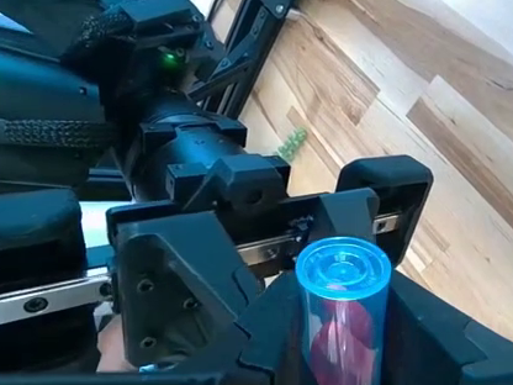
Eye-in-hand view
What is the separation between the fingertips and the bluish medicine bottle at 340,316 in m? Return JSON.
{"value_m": 0.024}

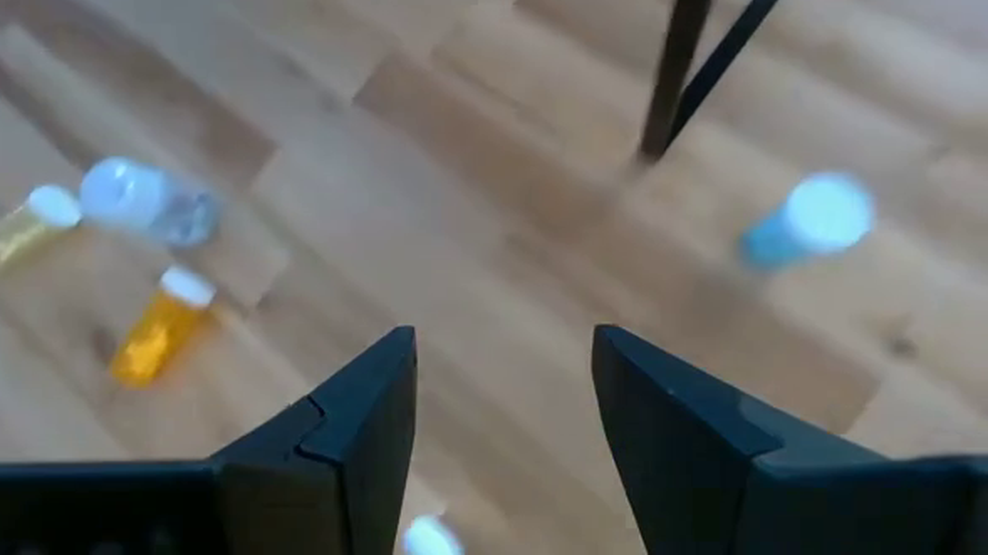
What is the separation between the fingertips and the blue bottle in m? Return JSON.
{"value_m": 0.137}

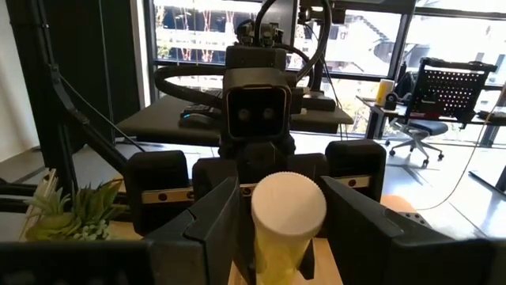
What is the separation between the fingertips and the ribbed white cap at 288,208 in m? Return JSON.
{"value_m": 0.025}

